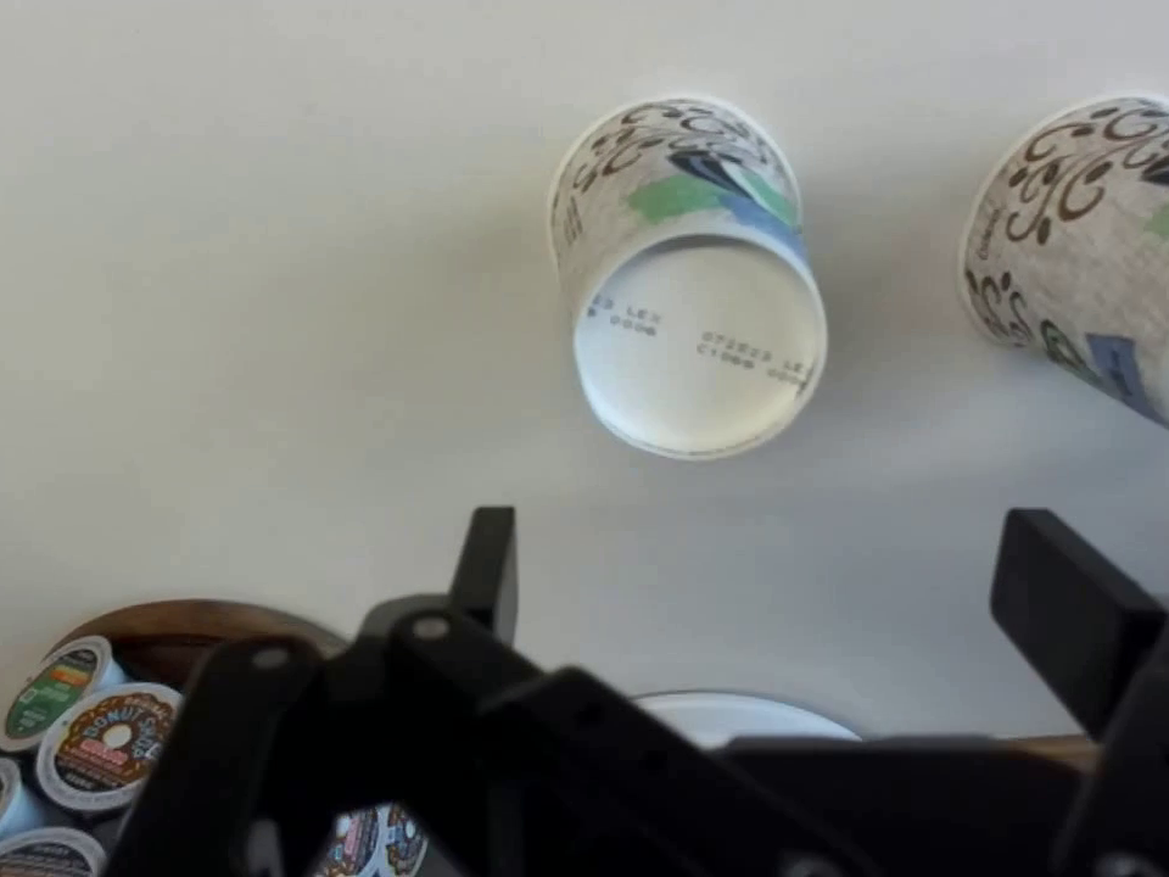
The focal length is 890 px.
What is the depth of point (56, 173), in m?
0.308
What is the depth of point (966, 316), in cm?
32.4
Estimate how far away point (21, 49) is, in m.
0.290
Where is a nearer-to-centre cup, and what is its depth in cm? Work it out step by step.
Location: (698, 348)
Edge pixels: (567, 304), (808, 253)
Size in the image = sqrt((808 - 567)**2 + (304 - 253)**2) = 246 px
Real size ~ 5.7 cm
Depth = focal length * real size / size in the image = 890 * 5.7 / 246 = 20.6 cm
